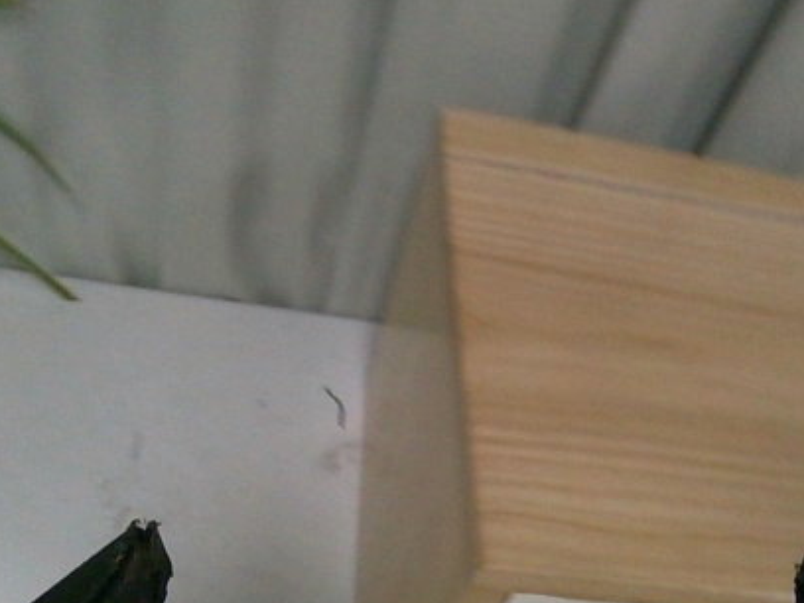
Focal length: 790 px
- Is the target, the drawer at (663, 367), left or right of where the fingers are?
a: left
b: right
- b
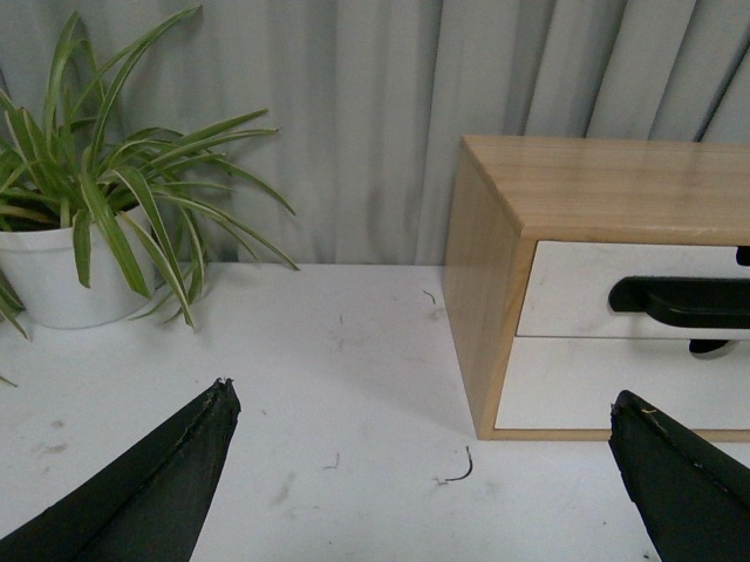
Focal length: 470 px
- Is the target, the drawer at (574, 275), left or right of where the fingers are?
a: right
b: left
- a
